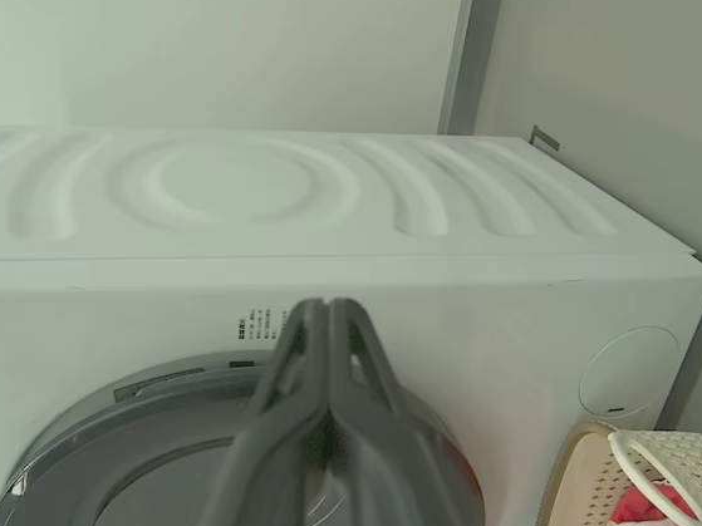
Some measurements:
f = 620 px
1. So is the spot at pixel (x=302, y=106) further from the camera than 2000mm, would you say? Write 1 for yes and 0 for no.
0
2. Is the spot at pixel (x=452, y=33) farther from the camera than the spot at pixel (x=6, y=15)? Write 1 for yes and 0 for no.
1
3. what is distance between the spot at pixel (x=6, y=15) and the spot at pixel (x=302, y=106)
465mm.
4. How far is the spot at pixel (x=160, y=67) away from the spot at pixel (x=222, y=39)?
110mm.
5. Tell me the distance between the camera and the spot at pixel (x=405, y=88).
1102mm.
